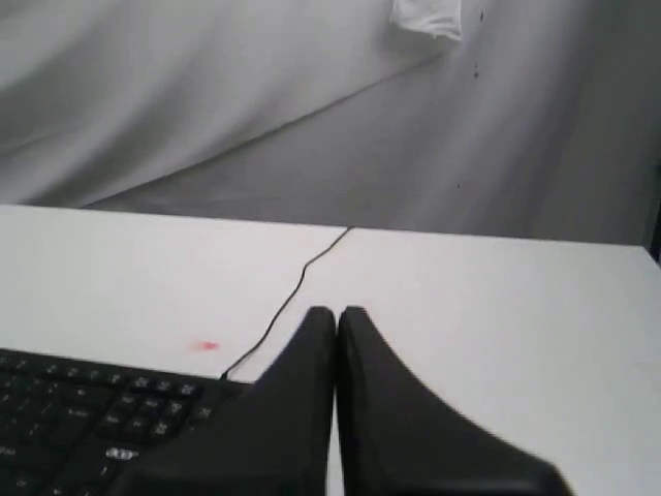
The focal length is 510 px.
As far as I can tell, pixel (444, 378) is 45 centimetres from the camera.
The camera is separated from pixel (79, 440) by 36 centimetres.
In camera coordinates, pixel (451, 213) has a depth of 128 centimetres.
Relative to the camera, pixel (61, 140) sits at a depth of 132 centimetres.
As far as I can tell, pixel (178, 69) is 123 centimetres from the camera.
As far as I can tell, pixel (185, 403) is 38 centimetres from the camera.
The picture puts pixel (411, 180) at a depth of 127 centimetres.
